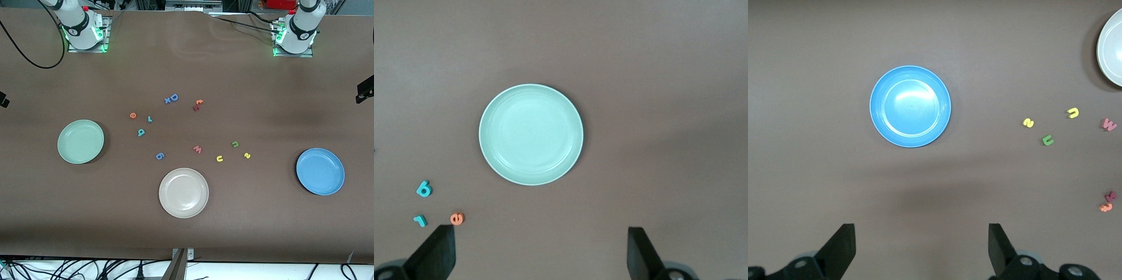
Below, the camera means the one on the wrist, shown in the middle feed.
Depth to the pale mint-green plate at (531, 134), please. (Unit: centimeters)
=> 58.3cm
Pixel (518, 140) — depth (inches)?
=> 23.1in
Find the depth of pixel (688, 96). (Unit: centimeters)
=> 57.2cm
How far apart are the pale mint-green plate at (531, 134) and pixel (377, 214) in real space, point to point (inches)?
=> 14.7in
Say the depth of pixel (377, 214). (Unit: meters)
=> 0.631m
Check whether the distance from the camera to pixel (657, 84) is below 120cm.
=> Yes
